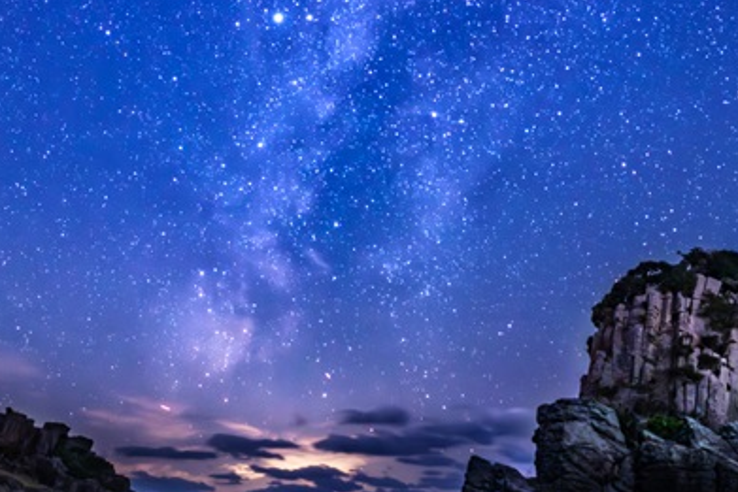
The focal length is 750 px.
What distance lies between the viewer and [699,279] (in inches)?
1912

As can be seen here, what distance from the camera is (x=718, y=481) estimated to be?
31265mm

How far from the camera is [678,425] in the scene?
114 ft

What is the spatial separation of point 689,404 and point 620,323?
705 cm

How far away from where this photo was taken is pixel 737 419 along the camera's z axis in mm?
42142

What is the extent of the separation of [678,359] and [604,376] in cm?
429

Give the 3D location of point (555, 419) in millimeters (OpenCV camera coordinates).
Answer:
(7980, 7288, 33194)

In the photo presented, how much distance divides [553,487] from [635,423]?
5968mm

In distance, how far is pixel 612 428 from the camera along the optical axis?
110 feet

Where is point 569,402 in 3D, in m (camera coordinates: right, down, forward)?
(8.80, 6.76, 34.13)

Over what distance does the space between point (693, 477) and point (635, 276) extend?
21.8 meters

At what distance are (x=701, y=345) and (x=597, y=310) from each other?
8.06 meters

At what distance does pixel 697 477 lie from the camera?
3129 centimetres

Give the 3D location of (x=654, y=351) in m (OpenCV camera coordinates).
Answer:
(16.77, 6.05, 45.41)

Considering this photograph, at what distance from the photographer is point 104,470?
39972 mm

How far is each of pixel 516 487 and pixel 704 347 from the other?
2015cm

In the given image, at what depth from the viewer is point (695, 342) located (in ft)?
148

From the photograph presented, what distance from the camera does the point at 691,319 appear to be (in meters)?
46.4
